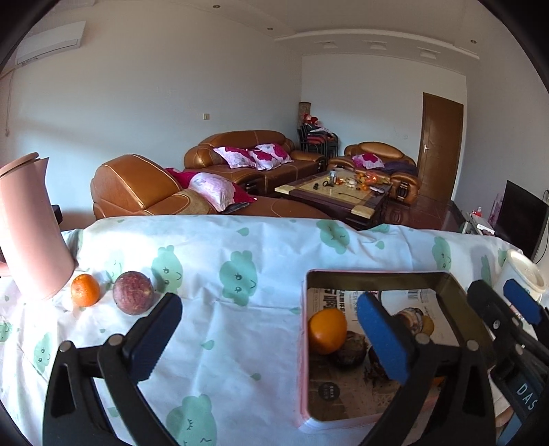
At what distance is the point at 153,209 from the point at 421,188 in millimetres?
4366

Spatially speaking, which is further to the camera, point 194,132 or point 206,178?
point 194,132

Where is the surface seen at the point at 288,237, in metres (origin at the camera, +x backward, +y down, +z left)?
(-0.243, 0.004, -0.023)

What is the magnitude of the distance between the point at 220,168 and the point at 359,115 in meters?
3.11

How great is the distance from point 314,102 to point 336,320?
4729mm

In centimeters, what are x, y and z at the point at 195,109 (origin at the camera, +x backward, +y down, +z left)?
(-220.9, -158.2, 92.5)

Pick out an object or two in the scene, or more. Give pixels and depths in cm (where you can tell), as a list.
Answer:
- pink tin [304,364]: 12.1 cm
- purple passion fruit [133,292]: 18.0 cm
- pink kettle [29,233]
- cloud-print cloth [220,274]: 23.5 cm

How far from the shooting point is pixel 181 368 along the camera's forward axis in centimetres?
14.8

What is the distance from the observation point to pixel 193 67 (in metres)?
1.90

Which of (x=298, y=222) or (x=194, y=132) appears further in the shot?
(x=194, y=132)

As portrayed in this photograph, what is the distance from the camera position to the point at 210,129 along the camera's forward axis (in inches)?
98.63

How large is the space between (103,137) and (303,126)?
135.96 inches

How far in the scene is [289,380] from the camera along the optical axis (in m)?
0.15

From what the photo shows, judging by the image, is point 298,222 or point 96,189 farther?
point 96,189

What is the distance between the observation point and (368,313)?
0.09m

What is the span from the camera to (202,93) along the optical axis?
2.18 m

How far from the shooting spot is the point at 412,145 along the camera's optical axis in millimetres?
3054

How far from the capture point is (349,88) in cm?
324.3
